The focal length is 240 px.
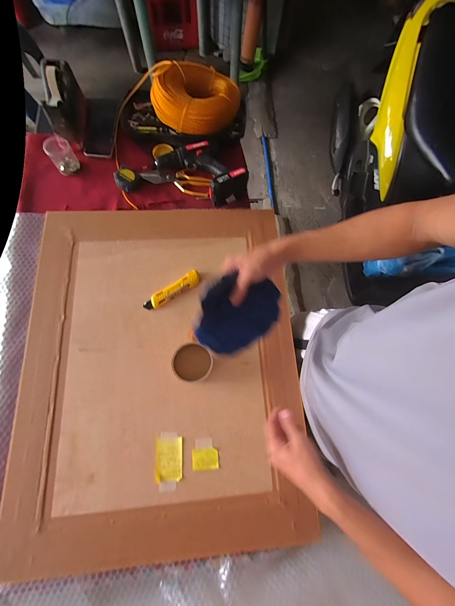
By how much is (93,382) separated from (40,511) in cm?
23.3

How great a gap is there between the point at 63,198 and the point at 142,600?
0.898m

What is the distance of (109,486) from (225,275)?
0.455 m

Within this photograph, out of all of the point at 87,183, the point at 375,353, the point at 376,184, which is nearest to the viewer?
the point at 375,353

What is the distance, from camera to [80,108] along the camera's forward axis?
0.693 metres

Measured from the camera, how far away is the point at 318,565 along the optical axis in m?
0.461

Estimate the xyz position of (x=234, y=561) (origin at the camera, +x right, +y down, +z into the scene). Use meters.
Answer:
(0.013, 0.487, 0.452)

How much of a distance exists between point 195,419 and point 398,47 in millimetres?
1676

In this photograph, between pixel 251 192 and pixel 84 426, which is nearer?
pixel 84 426

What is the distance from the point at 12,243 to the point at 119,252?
0.264m

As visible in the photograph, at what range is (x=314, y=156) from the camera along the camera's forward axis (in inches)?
69.66

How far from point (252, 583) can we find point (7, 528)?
443 millimetres

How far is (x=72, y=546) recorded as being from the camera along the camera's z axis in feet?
1.401

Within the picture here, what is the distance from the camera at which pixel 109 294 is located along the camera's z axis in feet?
1.830

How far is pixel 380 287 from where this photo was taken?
3.536ft

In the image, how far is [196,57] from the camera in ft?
6.770

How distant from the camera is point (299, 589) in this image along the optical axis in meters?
0.437

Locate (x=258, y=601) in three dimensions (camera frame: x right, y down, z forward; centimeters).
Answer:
(5.5, 52.9, 42.6)

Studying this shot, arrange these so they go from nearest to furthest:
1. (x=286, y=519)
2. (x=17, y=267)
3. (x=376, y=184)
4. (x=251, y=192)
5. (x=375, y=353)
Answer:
(x=375, y=353)
(x=286, y=519)
(x=17, y=267)
(x=376, y=184)
(x=251, y=192)

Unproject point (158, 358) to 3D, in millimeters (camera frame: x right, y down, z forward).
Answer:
(-155, 124, 538)

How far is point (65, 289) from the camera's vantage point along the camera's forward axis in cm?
55.8

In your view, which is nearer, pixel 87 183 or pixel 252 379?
pixel 252 379

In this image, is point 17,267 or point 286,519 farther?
point 17,267
